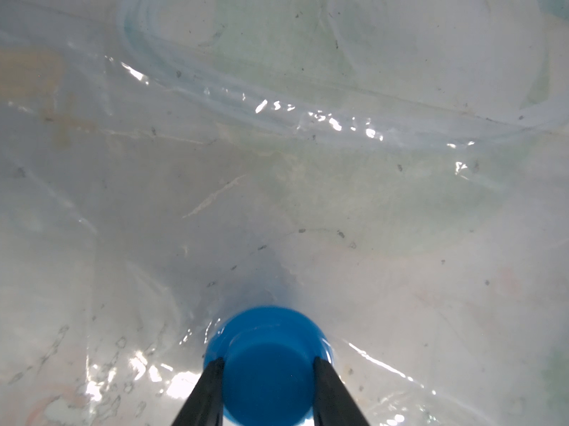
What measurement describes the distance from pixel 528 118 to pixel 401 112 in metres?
0.079

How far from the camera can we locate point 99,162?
107 millimetres

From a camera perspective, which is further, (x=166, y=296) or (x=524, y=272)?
(x=524, y=272)

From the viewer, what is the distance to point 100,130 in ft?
0.352

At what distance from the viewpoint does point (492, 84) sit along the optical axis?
144mm

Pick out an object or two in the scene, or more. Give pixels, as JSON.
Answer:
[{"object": "blue cap", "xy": [268, 343]}]

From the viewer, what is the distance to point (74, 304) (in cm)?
10.4

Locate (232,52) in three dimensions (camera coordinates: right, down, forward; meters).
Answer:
(-0.026, -0.075, 0.119)

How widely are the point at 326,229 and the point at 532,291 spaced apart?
130mm

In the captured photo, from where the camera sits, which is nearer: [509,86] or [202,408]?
[202,408]

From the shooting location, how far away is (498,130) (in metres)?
0.145

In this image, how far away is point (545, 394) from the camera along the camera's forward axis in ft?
0.488

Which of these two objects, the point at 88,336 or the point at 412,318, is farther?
the point at 412,318

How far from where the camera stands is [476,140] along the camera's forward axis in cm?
14.2

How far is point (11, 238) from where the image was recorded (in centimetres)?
10.0

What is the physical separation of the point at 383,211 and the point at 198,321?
0.109m

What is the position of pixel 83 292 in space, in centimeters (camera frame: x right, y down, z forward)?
(-9.4, 3.5, 10.5)

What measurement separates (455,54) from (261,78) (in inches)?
4.30
